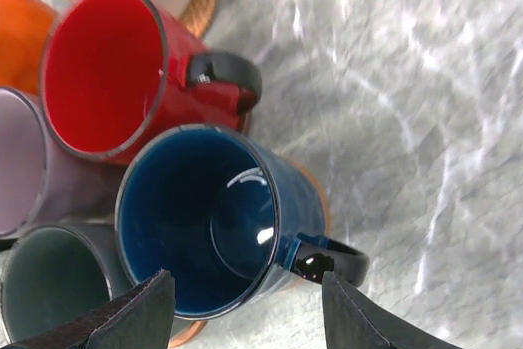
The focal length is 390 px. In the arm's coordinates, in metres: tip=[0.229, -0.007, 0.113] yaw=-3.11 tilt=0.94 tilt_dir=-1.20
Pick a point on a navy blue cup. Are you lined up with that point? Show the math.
Navy blue cup: at (215, 211)
Where the gripper would land, going straight down: (261, 274)
Error right in the picture ≈ -0.066 m
Error up in the picture ≈ 0.029 m
Picture right, in the arm's axes = (cos(yaw), sin(yaw)) = (cos(-3.11), sin(-3.11)) = (-1.000, -0.032)
Picture up, in the arm's axes = (-sin(yaw), cos(yaw)) = (0.032, -1.000)
Move = error right × picture right + error up × picture up = -0.066 × (-1.000, -0.032) + 0.029 × (0.032, -1.000) = (0.067, -0.027) m
Goal = tip + move = (0.229, -0.007) + (0.067, -0.027) = (0.296, -0.034) m
Length of the move = √(0.067² + (-0.027)²) = 0.072 m
Lined up (within 0.02 m)? 0.072 ≥ 0.02, so no
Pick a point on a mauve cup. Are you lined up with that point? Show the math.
Mauve cup: at (15, 182)
Where the gripper would land, going straight down: (261, 274)
Error right in the picture ≈ -0.209 m
Error up in the picture ≈ 0.050 m
Picture right, in the arm's axes = (cos(yaw), sin(yaw)) = (cos(-3.11), sin(-3.11)) = (-1.000, -0.032)
Picture up, in the arm's axes = (-sin(yaw), cos(yaw)) = (0.032, -1.000)
Move = error right × picture right + error up × picture up = -0.209 × (-1.000, -0.032) + 0.050 × (0.032, -1.000) = (0.211, -0.043) m
Goal = tip + move = (0.229, -0.007) + (0.211, -0.043) = (0.440, -0.050) m
Length of the move = √(0.211² + (-0.043)²) = 0.215 m
Lined up (within 0.02 m)? 0.215 ≥ 0.02, so no
